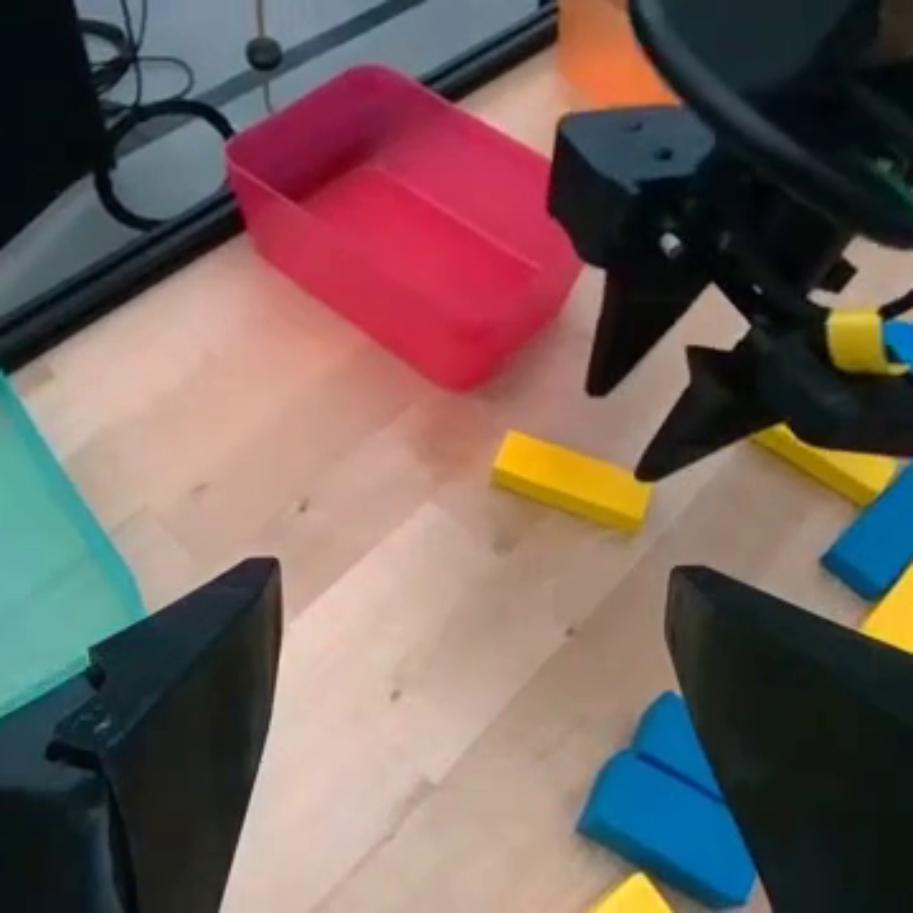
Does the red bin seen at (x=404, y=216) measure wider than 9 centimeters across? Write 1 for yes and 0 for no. 1
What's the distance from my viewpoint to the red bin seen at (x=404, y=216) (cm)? 51.2
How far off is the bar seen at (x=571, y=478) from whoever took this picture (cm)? 39.9
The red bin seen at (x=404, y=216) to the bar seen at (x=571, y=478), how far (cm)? 21.2
